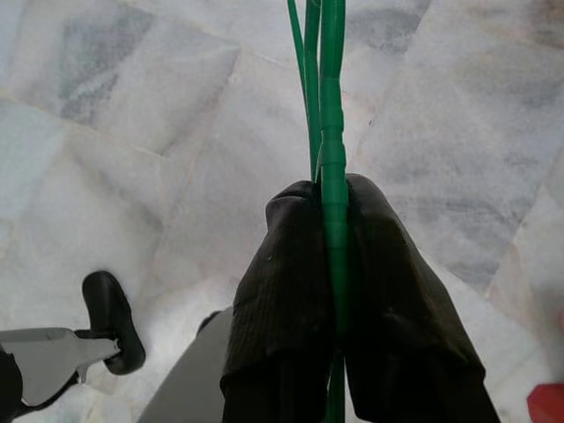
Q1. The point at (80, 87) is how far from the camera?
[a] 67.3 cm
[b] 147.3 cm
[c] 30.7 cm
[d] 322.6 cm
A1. a

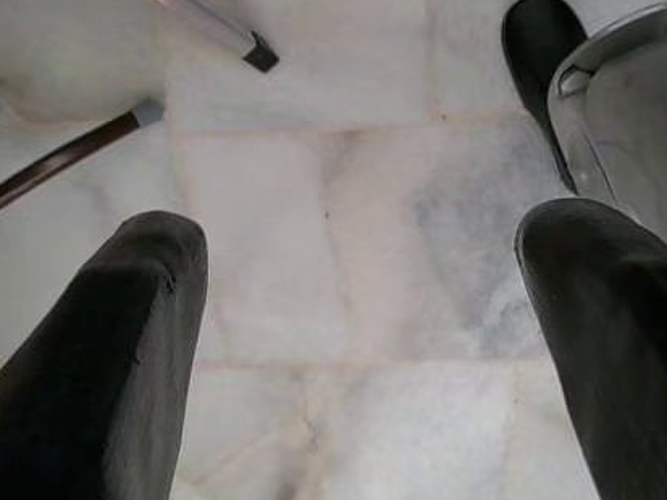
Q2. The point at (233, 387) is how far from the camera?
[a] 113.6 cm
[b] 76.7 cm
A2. b

